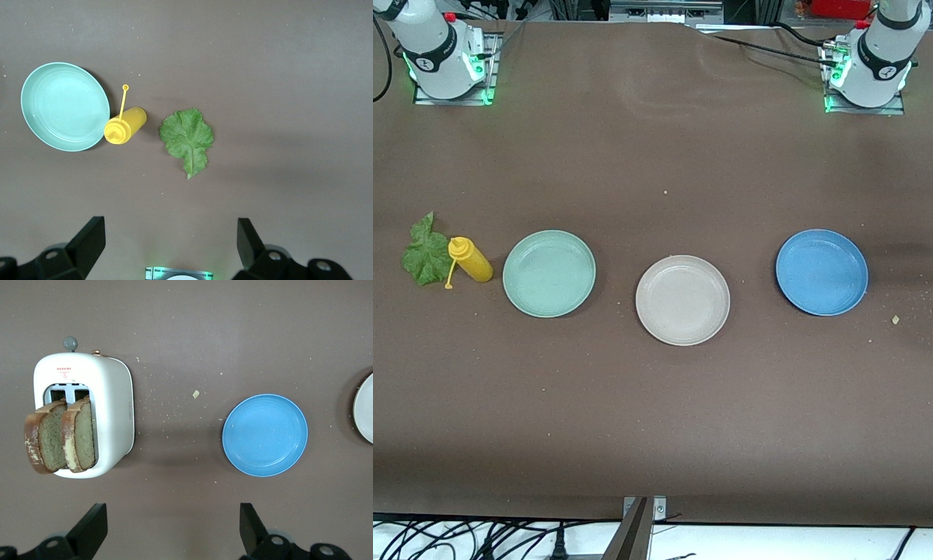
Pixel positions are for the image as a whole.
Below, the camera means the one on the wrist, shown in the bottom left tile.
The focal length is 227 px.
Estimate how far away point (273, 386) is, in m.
0.524
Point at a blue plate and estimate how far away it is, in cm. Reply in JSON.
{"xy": [266, 434], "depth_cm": 54.0}
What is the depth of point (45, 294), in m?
0.495
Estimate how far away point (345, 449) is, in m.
0.548
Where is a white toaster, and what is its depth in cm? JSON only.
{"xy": [111, 415], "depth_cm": 39.4}
